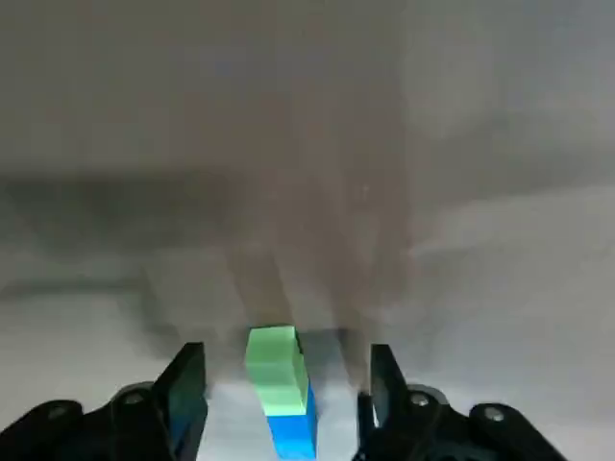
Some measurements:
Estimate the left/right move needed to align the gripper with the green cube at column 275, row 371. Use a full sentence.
Seen from the wrist camera, the green cube at column 275, row 371 is offset from the fingertips by 0.5 cm left.

